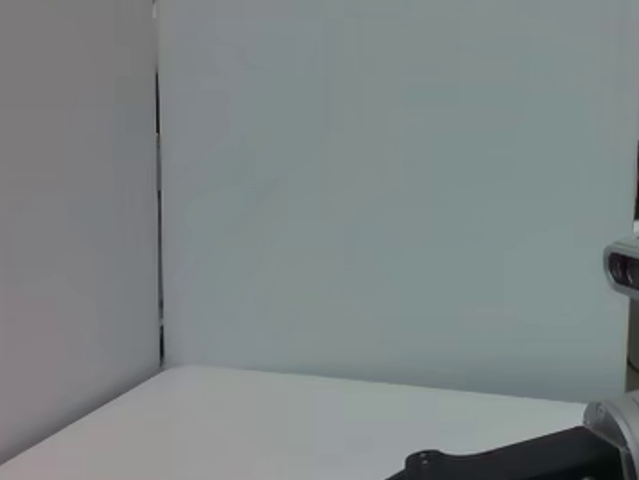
### Please report the distance between the lens and the pale panelled wall @ <402, 76>.
Options: 187.2 cm | 86.8 cm | 40.2 cm
86.8 cm

### For this image, determine the depth of point <176, 248>.
Options: 21.3 cm | 95.2 cm | 45.1 cm
95.2 cm

### How far into the scene is point <139, 171>, counting from the camera?
Options: 46.8 cm | 90.7 cm | 175.9 cm
90.7 cm

### From the pale panelled wall @ <402, 76>, how far is point <17, 36>?
Options: 29.5 cm | 18.6 cm | 11.7 cm
29.5 cm

### Find the real distance, not the image one, between point <139, 171> and point <442, 266>.
Options: 91.0 cm | 48.7 cm | 26.0 cm | 13.9 cm
26.0 cm

